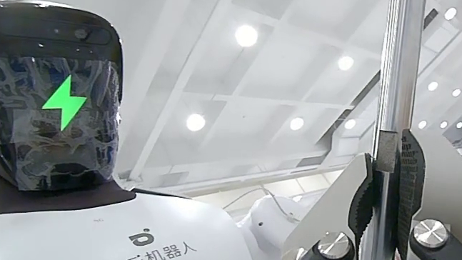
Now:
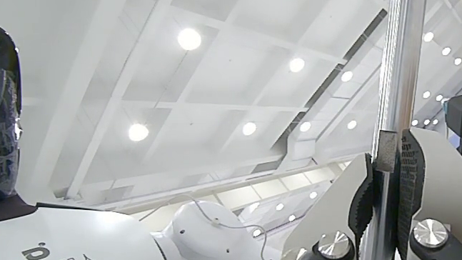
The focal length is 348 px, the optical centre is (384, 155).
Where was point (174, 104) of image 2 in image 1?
[229, 97]
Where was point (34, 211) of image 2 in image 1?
[134, 196]
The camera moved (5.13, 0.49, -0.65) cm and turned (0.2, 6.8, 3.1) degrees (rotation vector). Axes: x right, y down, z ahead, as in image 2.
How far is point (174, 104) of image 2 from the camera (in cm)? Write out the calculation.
Same point in image 1: (229, 97)
Lens distortion: small
Without the rotation = (229, 97) rotated by (-0.2, -6.8, -3.1) degrees = (173, 105)
Disparity in x = 173 − 174 = -1 px, too small to triangulate
Depth by eye ≈ 404.3 cm
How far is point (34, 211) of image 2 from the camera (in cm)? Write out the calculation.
Same point in image 1: (134, 196)
Lens distortion: too large to triangulate
Depth by eye ≈ 37.7 cm
